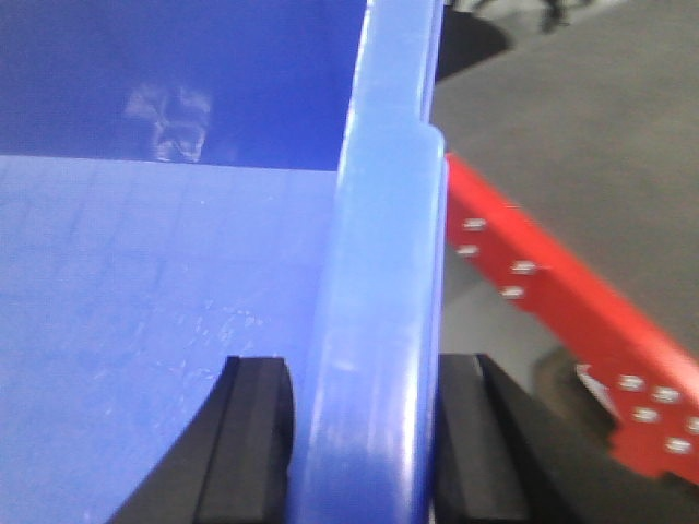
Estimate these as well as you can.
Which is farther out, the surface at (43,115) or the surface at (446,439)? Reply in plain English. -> The surface at (43,115) is the farther one.
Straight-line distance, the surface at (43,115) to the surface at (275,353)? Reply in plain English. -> Looks like 0.188 m.
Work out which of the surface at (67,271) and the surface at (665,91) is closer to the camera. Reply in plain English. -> Going with the surface at (67,271).
